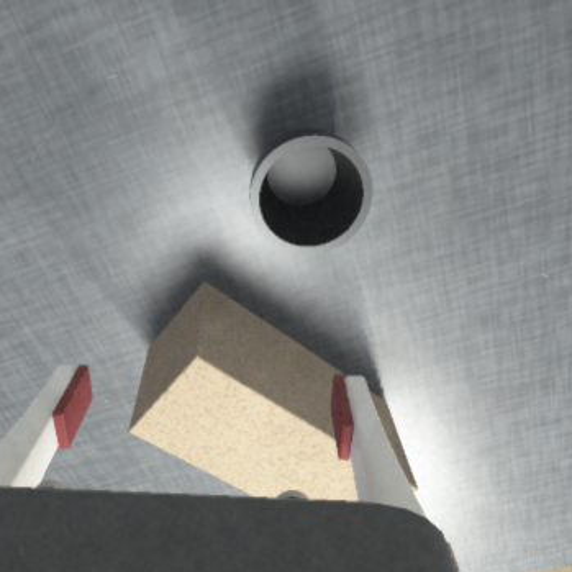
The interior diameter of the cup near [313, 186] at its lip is 54 mm.
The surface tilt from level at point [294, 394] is 90°.
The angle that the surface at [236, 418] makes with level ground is 0°.
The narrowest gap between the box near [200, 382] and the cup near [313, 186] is 64 mm.
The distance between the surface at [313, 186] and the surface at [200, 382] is 134 mm.
